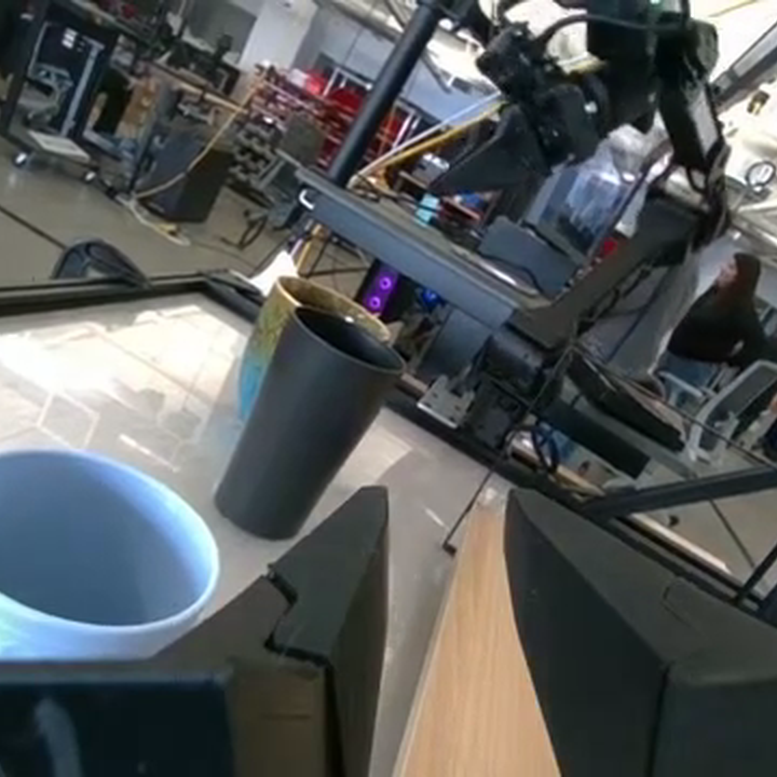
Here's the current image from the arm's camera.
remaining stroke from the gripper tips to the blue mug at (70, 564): 8.4 centimetres
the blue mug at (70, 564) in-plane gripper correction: left 10.6 centimetres / down 6.5 centimetres
